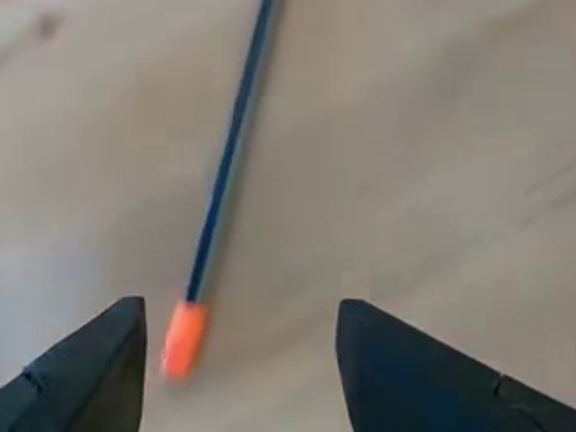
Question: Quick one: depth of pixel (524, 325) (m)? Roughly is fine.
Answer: 0.22

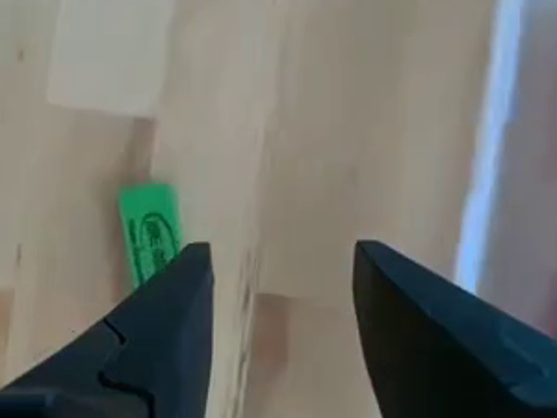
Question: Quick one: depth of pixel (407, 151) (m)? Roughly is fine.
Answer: 0.21

